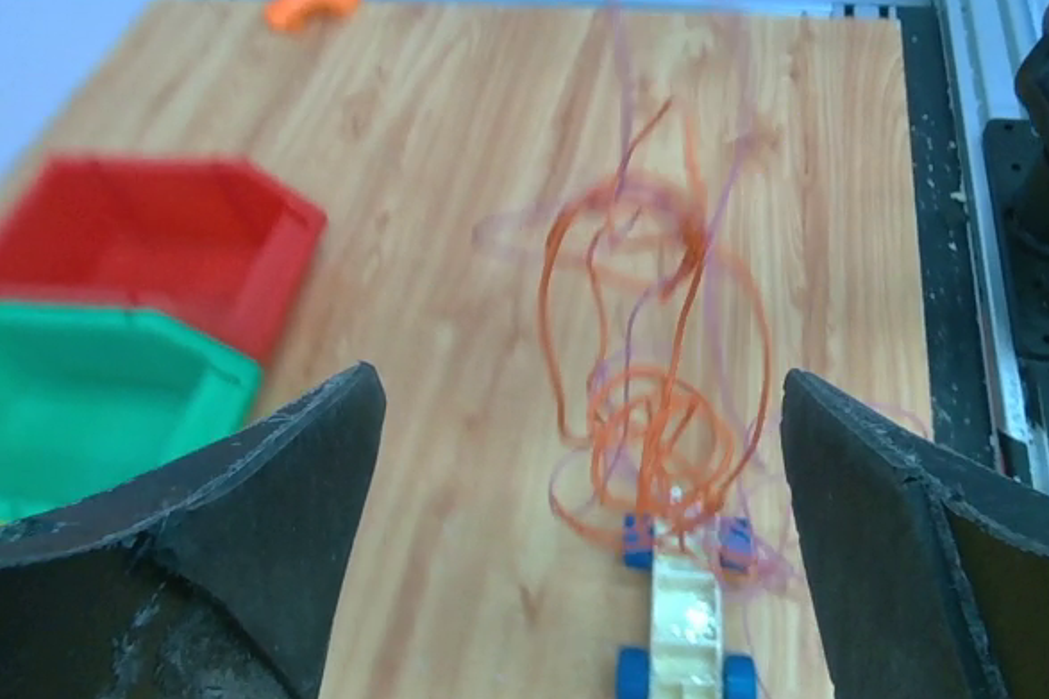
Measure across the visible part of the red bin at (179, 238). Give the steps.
Real size ≈ 18.7 cm
Edges: (12, 208), (303, 272)
Size in pixels = √((303 - 12)² + (272 - 208)²) = 298 px
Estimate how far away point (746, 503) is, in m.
0.41
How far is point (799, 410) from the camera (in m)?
0.14
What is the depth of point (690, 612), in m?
0.36
